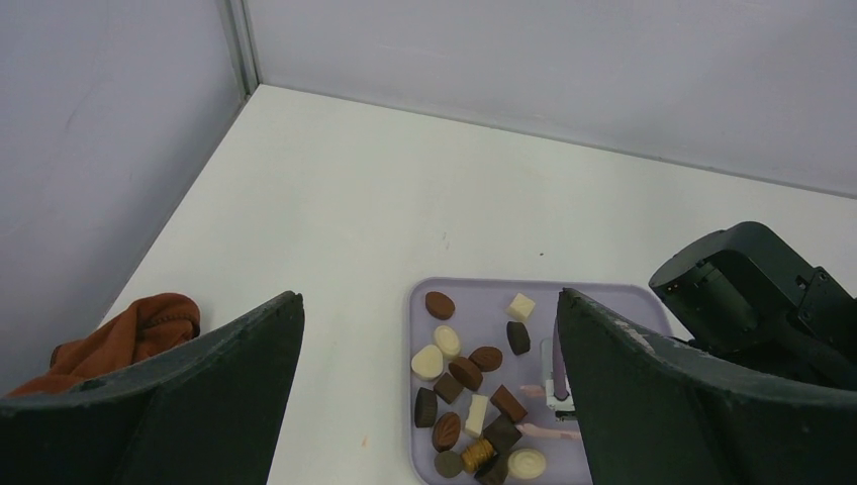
The tray at 475,286 sits on which side of the fingers, left or right? right
Along the gripper's forward direction, how far do the fingertips have left to the tray at 475,286? (Unit: metres) 0.206
